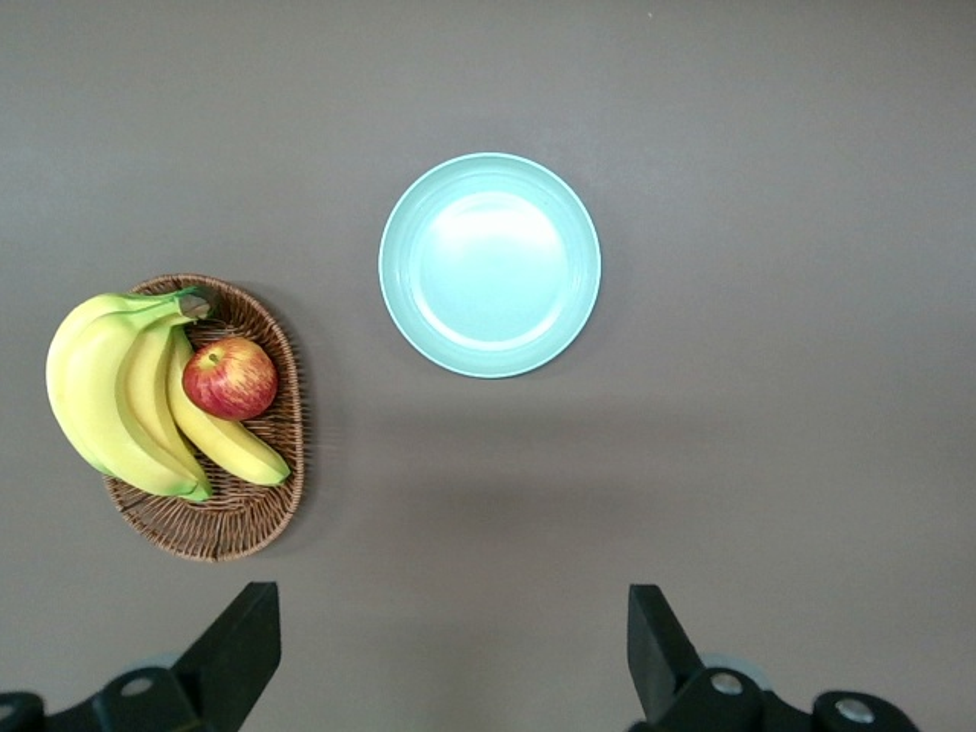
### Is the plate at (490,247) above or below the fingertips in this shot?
Above.

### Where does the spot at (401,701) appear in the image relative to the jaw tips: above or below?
Below.

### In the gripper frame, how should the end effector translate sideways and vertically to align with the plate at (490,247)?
Right 0.7 centimetres; up 14.3 centimetres.

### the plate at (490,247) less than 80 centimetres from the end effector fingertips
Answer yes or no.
Yes.

